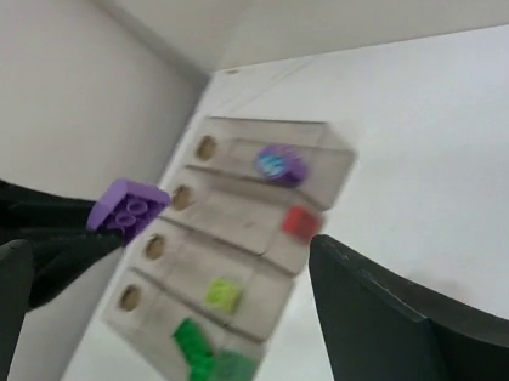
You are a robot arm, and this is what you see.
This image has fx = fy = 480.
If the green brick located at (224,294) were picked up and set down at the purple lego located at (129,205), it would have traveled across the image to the left.
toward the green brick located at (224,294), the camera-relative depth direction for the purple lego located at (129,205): farther
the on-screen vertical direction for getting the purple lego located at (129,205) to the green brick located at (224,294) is down
